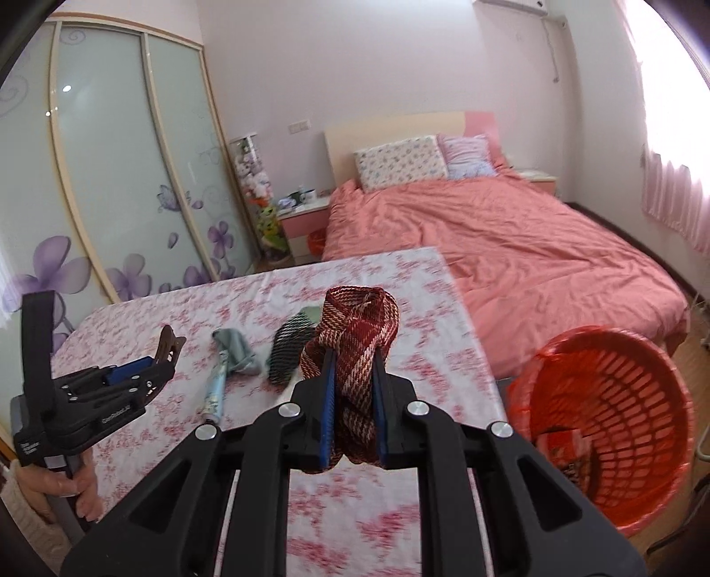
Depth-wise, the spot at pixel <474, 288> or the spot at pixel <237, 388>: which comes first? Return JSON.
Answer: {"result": "spot at pixel <237, 388>"}
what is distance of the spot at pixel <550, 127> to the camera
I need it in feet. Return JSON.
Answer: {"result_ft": 6.0}
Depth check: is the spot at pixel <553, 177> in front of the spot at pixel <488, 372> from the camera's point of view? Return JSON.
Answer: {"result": false}
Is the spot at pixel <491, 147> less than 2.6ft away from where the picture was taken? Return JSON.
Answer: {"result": false}
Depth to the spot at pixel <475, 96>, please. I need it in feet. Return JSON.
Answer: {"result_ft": 5.8}
